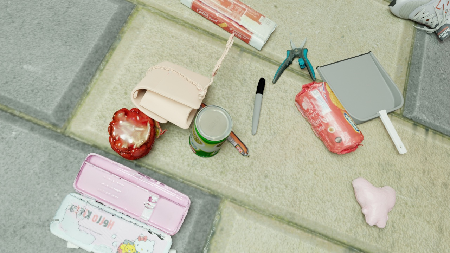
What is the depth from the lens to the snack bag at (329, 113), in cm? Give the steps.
Opposite edges: (304, 84), (351, 151)
Physical size across the line of sight ≈ 17.6 cm
Size in pixels = √((351 - 304)² + (151 - 84)²) = 82 px
Focal length ≈ 320 px
Depth = focal length × physical size / size in pixels = 320 × 17.6 / 82 = 68.7 cm
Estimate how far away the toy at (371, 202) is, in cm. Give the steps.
Opposite edges: (354, 179), (384, 227)
Physical size across the line of sight ≈ 11.4 cm
Size in pixels = √((384 - 354)² + (227 - 179)²) = 57 px
Depth = focal length × physical size / size in pixels = 320 × 11.4 / 57 = 64.0 cm
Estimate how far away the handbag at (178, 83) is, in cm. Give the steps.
Opposite edges: (233, 33), (182, 128)
Physical size across the line of sight ≈ 19.7 cm
Size in pixels = √((233 - 182)² + (128 - 33)²) = 108 px
Depth = focal length × physical size / size in pixels = 320 × 19.7 / 108 = 58.4 cm
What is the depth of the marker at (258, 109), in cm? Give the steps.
Opposite edges: (262, 77), (252, 134)
Physical size across the line of sight ≈ 12.5 cm
Size in pixels = √((262 - 252)² + (134 - 77)²) = 58 px
Depth = focal length × physical size / size in pixels = 320 × 12.5 / 58 = 69.0 cm
